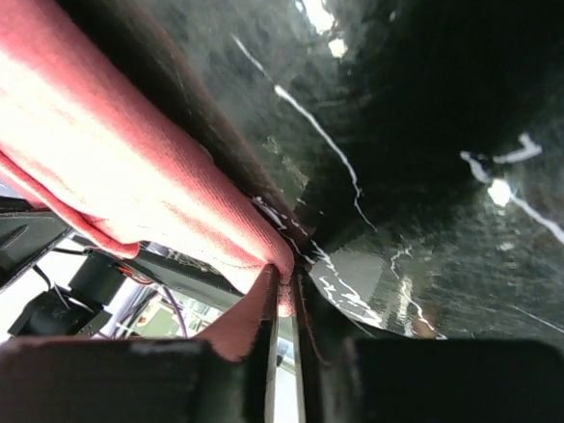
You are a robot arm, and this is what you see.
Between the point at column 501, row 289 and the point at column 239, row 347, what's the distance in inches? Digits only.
2.5
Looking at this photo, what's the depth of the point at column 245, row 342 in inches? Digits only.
2.9
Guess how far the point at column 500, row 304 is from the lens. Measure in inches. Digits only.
3.7
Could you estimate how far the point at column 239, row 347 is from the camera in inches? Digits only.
2.8
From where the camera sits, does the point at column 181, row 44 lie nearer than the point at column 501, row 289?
yes
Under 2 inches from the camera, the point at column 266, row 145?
no
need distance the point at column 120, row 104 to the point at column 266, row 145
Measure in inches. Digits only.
1.3
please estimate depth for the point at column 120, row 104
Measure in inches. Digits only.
3.3
